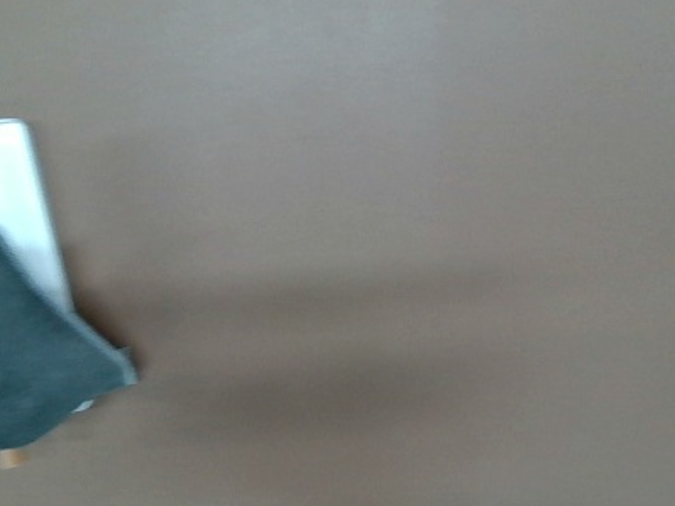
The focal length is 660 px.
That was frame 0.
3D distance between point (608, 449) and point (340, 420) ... 241 millimeters
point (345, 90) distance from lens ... 503 millimeters
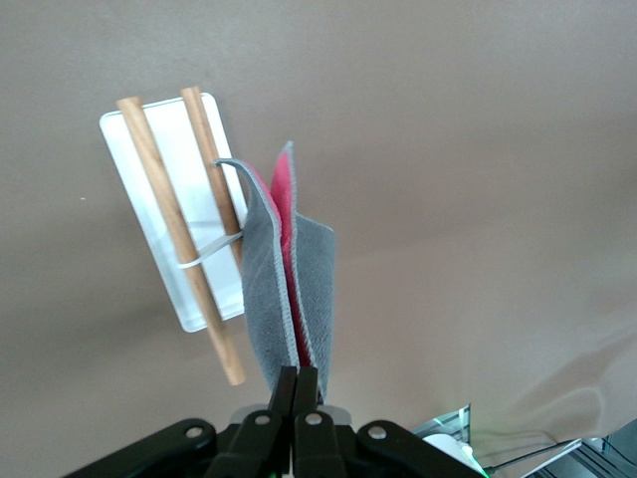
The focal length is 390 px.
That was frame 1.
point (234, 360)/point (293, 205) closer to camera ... point (293, 205)
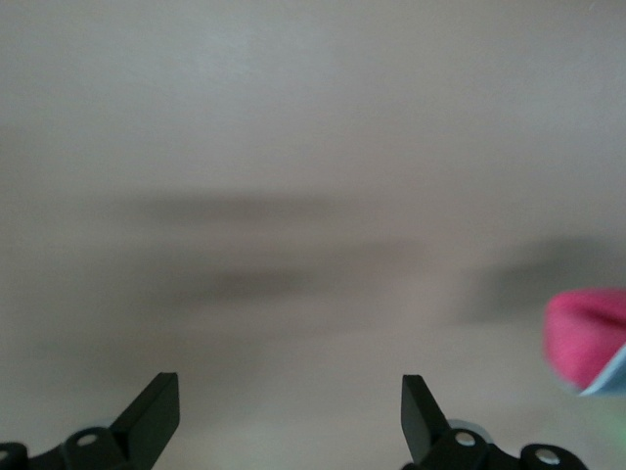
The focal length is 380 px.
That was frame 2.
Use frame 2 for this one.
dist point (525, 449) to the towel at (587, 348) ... 356 millimeters
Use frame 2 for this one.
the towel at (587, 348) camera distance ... 377 millimeters
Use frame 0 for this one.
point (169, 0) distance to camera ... 487 millimeters
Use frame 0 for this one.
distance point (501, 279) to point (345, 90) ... 196 millimeters
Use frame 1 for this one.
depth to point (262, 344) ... 192 millimeters
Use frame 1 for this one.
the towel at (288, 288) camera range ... 193 millimeters
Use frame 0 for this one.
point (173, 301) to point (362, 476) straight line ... 225 millimeters
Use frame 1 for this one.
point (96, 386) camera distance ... 417 millimeters
